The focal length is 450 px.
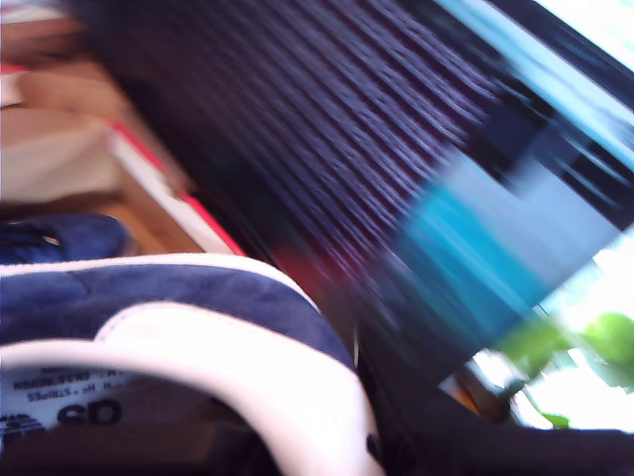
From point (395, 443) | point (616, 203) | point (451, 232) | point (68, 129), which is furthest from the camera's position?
point (68, 129)

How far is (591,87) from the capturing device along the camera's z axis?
0.725ft

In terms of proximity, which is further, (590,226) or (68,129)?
(68,129)

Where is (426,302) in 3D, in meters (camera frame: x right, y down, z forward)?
(0.073, 0.046, 0.319)

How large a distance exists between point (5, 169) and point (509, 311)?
46.5cm

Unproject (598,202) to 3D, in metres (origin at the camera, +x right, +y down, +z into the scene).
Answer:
(0.142, -0.018, 0.233)

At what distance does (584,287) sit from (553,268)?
0.02 meters

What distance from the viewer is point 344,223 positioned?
34.7 cm

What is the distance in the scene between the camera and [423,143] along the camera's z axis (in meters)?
0.28

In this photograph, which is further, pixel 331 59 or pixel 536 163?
pixel 331 59

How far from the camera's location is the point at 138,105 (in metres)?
0.49

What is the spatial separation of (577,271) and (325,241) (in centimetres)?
17.9

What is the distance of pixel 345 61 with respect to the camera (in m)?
0.30

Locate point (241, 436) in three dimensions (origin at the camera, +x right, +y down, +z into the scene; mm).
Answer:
(-12, 30, 68)

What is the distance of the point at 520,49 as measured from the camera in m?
0.23

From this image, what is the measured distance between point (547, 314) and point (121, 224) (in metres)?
0.43

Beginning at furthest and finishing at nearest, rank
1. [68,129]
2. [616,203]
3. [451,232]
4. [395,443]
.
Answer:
1. [68,129]
2. [451,232]
3. [616,203]
4. [395,443]

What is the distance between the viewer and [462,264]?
29.2 cm

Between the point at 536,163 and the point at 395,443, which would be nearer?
the point at 395,443

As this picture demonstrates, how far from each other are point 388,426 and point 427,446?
0.02 meters

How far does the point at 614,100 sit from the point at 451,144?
0.277ft

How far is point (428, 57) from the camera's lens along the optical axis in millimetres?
266

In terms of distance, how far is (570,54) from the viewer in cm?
22.2
